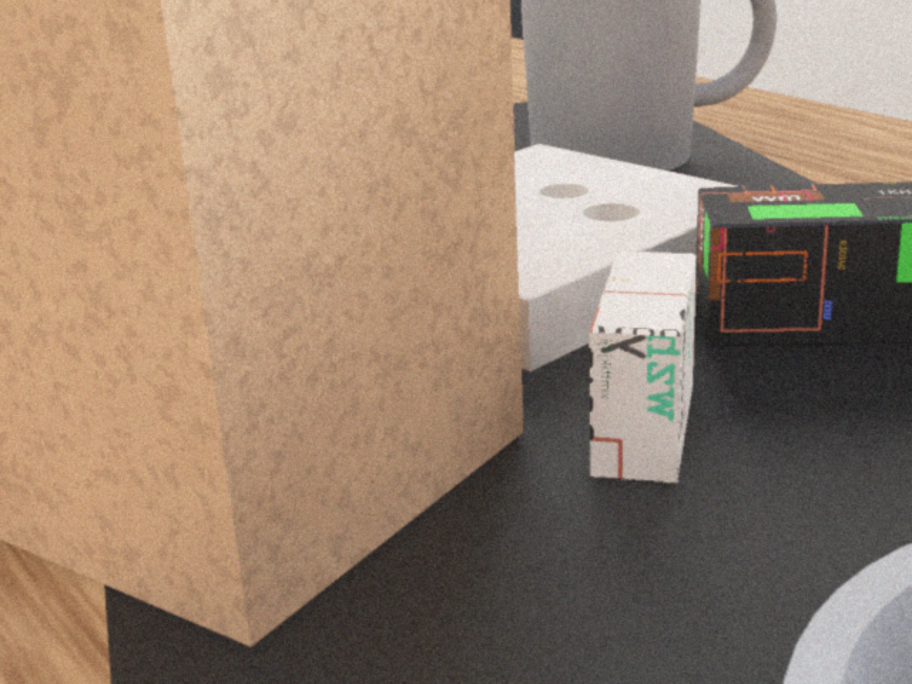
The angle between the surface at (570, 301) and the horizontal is 90°.
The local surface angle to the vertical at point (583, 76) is 2°.
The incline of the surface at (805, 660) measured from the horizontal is 0°.
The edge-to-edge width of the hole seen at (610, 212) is 18 millimetres.
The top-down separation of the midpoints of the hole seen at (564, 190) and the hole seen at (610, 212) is 28 millimetres.
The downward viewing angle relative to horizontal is 24°.
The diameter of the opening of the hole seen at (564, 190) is 16 millimetres.
